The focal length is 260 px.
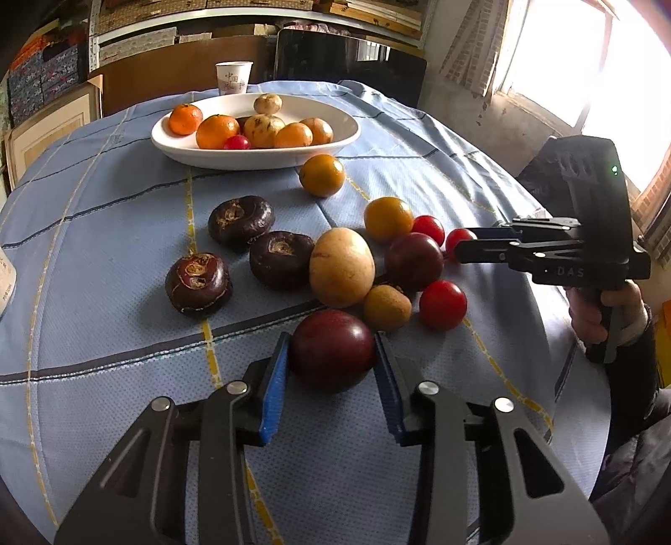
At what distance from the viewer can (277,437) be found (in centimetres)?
10.3

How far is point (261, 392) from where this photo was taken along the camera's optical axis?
0.252 feet

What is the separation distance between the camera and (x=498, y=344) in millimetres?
154

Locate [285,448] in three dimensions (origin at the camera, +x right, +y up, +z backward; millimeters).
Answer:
(-22, -80, -99)

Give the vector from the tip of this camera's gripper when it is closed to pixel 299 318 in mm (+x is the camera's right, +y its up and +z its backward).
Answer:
(-18, 11, -17)

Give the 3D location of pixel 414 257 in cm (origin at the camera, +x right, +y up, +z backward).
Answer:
(5.1, 1.2, -15.4)

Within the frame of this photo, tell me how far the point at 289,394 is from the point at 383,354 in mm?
52

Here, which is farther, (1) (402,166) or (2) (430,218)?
(1) (402,166)

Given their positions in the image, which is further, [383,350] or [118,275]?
[118,275]

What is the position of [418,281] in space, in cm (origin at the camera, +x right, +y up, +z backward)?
(5.4, -0.3, -15.6)

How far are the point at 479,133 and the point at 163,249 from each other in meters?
1.682

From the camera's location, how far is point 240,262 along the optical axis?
16.4cm

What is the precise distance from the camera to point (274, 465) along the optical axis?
93mm

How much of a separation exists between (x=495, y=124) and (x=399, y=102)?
2.011 ft

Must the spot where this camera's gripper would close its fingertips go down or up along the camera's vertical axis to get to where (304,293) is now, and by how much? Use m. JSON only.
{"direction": "up", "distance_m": 0.025}

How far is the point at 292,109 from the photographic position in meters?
0.339

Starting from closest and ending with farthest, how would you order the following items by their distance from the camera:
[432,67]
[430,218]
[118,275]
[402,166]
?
[118,275]
[430,218]
[402,166]
[432,67]

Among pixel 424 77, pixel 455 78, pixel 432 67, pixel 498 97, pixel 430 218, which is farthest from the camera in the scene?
pixel 424 77

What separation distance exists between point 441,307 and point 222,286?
4.90 inches

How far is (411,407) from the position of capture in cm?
7.0

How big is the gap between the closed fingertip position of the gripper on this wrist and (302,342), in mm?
27

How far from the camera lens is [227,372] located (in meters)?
0.119

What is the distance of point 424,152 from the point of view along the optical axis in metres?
0.351

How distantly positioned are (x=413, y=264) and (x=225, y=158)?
0.550ft

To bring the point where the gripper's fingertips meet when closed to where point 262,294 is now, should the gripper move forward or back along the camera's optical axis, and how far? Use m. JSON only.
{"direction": "forward", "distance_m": 0.022}

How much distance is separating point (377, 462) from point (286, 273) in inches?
4.44

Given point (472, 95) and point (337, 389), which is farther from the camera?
point (472, 95)
